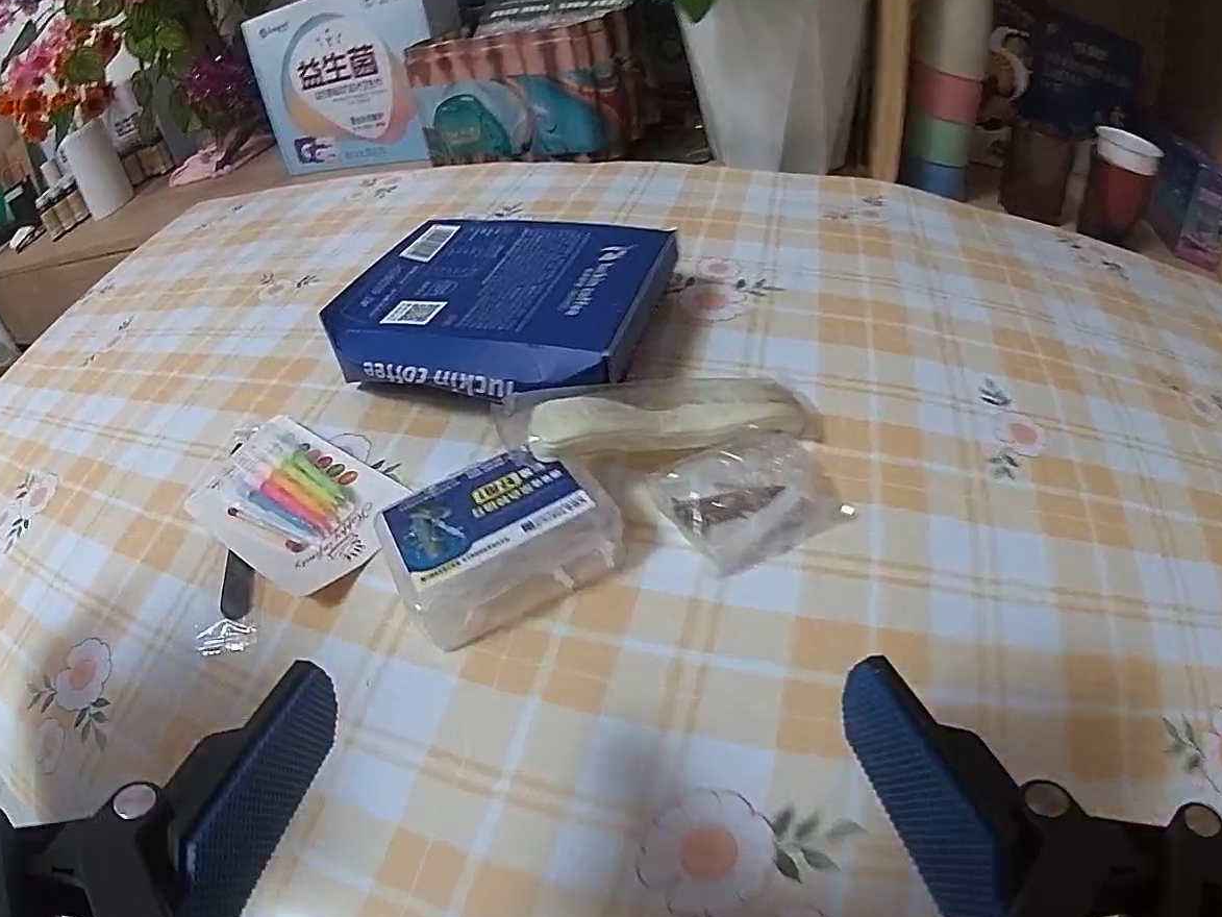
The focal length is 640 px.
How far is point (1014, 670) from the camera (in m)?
0.18
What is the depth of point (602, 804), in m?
0.17
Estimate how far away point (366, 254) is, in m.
0.43
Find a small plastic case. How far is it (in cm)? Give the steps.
Location: (507, 534)
Edges: (397, 589), (602, 490)
Size in the image = √((602 − 397)² + (589 − 490)²) = 228 px
Actual size ≈ 7.6 cm
Depth = focal length × actual size / size in the image = 640 × 7.6 / 228 = 21.3 cm
